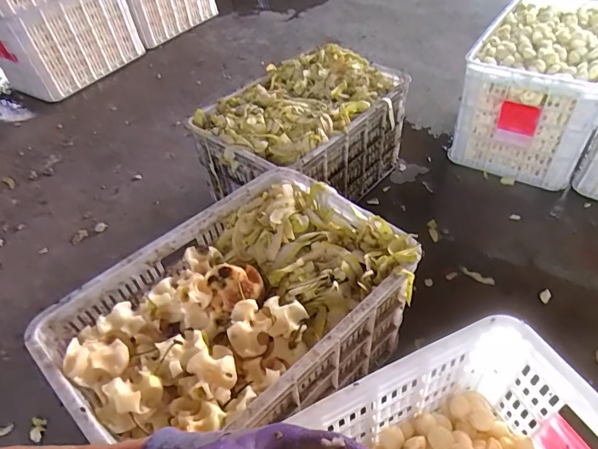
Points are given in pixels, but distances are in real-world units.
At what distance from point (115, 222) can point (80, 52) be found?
3.223 feet

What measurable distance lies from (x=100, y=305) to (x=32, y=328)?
9.6 cm

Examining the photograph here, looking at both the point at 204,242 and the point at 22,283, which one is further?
the point at 22,283

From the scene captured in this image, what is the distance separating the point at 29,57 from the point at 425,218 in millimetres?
1558

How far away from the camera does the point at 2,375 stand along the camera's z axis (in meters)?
0.877

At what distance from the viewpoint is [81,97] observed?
1.816 m

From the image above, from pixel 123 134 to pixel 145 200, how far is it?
0.395 m

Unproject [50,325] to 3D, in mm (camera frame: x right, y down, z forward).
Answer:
(-372, 154, 633)

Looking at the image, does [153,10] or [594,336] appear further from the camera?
[153,10]

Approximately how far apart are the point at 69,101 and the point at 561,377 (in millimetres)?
1867

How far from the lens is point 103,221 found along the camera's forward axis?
3.968ft

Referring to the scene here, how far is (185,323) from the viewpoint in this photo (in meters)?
0.667

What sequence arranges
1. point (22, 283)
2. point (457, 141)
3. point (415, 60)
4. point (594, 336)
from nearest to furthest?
point (594, 336) → point (22, 283) → point (457, 141) → point (415, 60)

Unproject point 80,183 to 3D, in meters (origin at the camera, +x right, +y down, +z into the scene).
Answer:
(-0.688, -0.121, 1.373)

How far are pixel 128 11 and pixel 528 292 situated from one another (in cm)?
188.6

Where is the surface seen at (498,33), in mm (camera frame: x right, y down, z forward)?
(560, -528, 1194)

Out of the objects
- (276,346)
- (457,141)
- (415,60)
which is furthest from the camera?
(415,60)

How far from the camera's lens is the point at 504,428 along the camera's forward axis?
615 mm

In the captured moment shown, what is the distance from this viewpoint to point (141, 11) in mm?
1914

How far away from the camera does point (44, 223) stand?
1.246m

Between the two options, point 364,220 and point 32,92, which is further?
point 32,92

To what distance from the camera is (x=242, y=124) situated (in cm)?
98.2

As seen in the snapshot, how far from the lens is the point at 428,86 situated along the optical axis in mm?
1609
